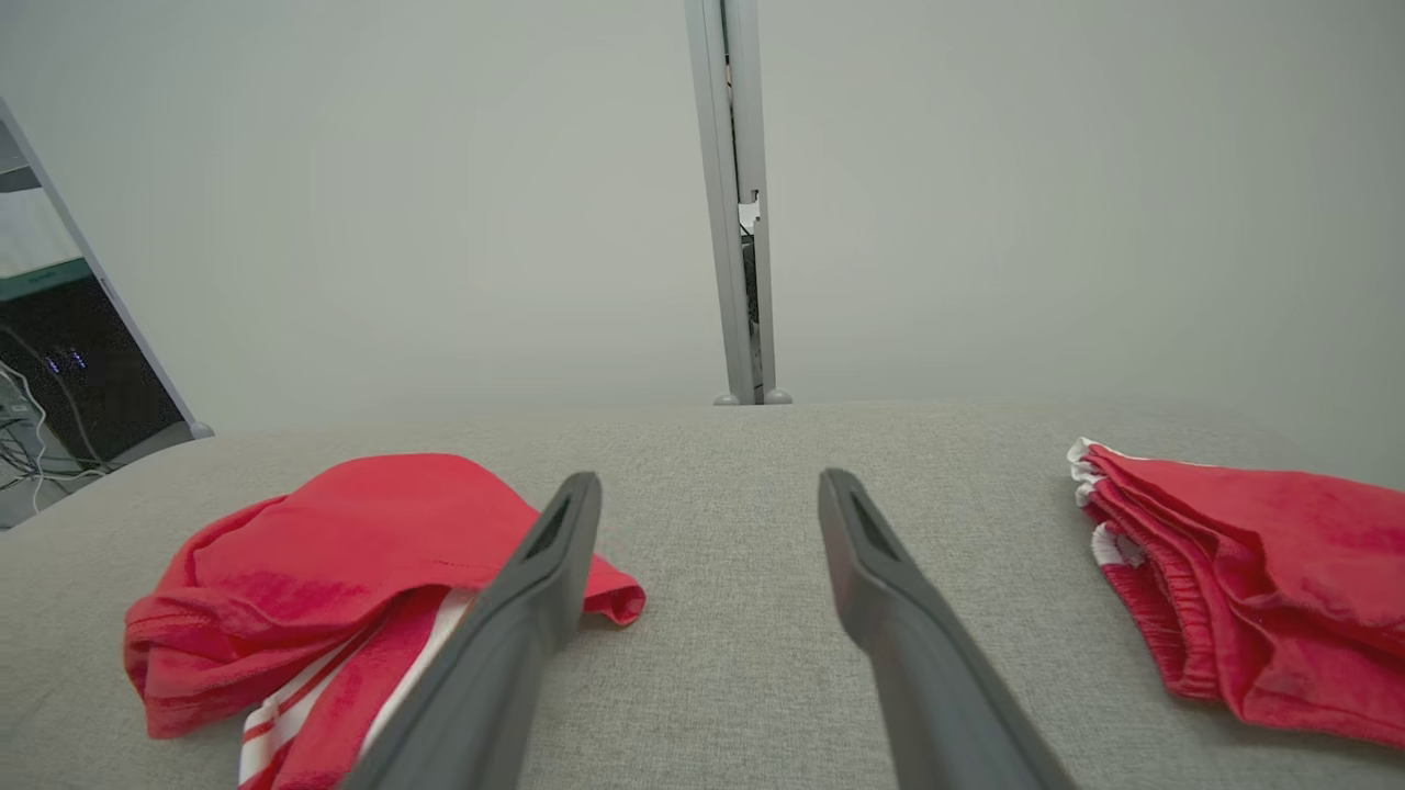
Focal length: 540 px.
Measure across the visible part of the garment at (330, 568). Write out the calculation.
Physical size ~ 14.0 cm
Endpoints: (216, 720), (416, 455)
Size in the image = sqrt((416 - 216)**2 + (720 - 455)**2) = 332 px
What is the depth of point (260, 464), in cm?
47.4
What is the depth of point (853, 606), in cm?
8.4
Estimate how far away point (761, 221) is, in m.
0.651
